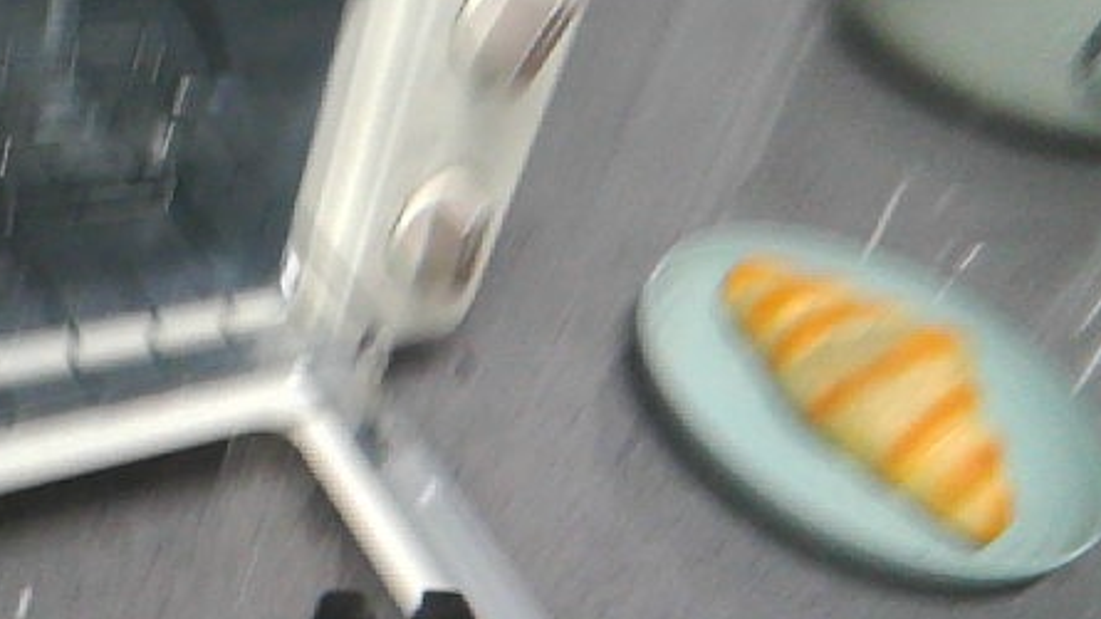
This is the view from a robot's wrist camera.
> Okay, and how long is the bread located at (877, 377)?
About 138 mm.
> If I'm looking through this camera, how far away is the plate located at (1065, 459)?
About 517 mm.
